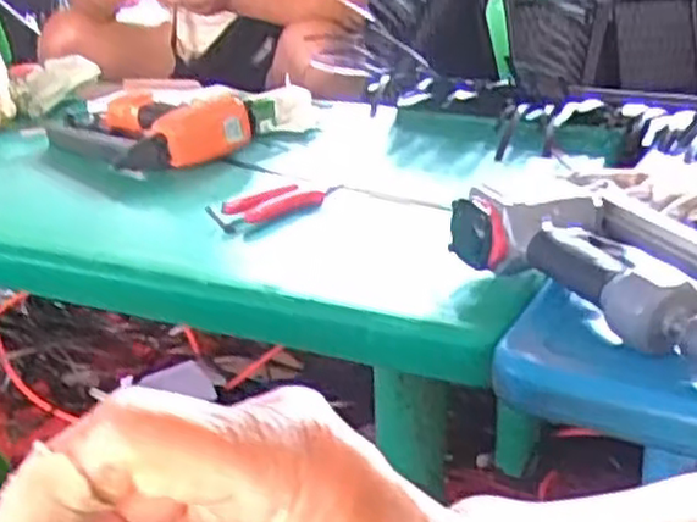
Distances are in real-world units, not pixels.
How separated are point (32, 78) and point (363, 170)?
527mm

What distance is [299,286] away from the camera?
2.507 ft

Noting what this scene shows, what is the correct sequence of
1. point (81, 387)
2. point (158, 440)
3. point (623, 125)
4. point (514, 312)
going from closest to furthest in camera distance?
point (158, 440), point (514, 312), point (623, 125), point (81, 387)

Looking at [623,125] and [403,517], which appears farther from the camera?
[623,125]

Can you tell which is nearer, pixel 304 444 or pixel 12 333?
pixel 304 444

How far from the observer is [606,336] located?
0.612 metres

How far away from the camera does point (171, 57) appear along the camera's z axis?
2.076 m

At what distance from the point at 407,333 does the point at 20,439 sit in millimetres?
1005

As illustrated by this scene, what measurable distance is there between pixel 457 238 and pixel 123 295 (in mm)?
284

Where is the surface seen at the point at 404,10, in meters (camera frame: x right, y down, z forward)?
(0.086, -0.384, 1.380)

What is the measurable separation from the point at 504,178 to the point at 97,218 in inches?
17.29

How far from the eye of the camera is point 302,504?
0.179 m

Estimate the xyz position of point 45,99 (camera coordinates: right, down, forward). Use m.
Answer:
(-0.427, -0.228, 1.291)

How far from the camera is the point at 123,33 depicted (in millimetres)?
2032

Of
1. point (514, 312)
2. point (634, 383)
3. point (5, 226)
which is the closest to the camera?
point (634, 383)

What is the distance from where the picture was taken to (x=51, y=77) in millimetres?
1274

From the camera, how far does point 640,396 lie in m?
0.550

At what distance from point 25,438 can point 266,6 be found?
0.984 meters

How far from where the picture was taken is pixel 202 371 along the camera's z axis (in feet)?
4.984

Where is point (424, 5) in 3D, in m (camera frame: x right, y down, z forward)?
(0.120, -0.406, 1.431)

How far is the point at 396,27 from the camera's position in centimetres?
138.3

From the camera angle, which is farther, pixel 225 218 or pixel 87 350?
pixel 87 350

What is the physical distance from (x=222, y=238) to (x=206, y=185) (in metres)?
0.176
